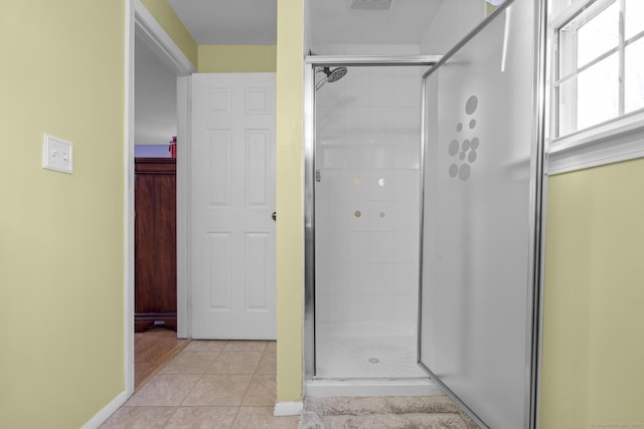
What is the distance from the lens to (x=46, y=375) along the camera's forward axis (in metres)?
1.31

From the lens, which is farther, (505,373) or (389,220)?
(389,220)

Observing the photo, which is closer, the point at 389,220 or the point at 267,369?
the point at 267,369

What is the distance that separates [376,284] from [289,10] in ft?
6.77

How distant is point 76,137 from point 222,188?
1.29 metres

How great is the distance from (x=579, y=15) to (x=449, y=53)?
569 millimetres

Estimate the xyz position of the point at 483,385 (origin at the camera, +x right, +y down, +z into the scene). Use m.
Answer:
(0.62, 0.66, 1.40)

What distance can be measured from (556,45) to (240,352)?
241 cm

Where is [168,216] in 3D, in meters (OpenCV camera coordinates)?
(-1.19, 0.02, 2.82)

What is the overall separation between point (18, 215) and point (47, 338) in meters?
0.46

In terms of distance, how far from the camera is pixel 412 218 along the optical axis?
2967 millimetres

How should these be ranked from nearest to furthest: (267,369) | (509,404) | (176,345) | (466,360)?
1. (509,404)
2. (466,360)
3. (267,369)
4. (176,345)

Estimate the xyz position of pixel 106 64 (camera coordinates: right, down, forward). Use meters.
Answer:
(-1.00, -0.70, 1.69)

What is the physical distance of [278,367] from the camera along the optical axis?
172 centimetres

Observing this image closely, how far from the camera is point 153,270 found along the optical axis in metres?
2.81

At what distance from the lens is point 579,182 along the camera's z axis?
109 centimetres

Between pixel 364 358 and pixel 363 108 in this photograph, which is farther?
pixel 363 108

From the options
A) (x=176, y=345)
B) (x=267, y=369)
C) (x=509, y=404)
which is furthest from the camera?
(x=176, y=345)

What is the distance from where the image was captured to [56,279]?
4.49 ft

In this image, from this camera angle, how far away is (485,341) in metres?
1.39

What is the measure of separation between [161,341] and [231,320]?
53 cm

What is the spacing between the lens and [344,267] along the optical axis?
296cm

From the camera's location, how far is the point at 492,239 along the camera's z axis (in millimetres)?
1339
